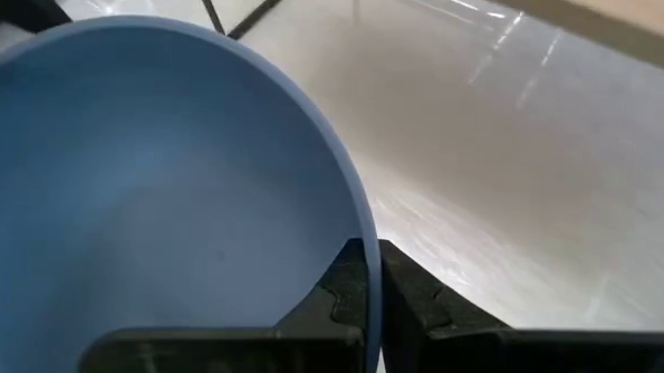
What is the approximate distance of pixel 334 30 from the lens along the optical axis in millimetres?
357

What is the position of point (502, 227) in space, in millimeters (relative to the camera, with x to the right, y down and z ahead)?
(122, 29, 257)

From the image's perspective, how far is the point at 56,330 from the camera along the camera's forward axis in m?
0.14

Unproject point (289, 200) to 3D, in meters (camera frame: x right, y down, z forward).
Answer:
(-0.015, 0.005, 0.133)

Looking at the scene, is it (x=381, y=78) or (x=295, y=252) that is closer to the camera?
(x=295, y=252)

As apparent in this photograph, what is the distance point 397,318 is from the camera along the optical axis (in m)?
0.07

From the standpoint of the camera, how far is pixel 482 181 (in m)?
0.27

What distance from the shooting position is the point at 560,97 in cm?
30.1

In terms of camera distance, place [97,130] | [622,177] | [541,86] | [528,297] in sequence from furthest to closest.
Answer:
1. [541,86]
2. [622,177]
3. [528,297]
4. [97,130]

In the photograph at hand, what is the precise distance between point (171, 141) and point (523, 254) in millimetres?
231

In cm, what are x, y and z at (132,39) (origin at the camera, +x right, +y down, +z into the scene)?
(-6.2, -4.6, 11.4)

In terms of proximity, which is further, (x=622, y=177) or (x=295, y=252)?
(x=622, y=177)

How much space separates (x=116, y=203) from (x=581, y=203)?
11.42 inches

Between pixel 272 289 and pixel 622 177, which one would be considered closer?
pixel 272 289

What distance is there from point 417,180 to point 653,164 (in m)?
0.18

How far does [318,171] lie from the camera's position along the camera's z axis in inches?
4.95

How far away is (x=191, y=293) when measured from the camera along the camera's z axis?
140 mm

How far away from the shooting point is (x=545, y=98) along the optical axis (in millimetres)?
302

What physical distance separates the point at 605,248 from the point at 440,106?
15.9cm

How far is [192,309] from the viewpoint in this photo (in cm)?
14.0

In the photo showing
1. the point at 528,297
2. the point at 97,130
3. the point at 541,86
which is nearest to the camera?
the point at 97,130

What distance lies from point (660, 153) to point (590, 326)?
150 mm

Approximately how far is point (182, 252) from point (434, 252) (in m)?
0.17
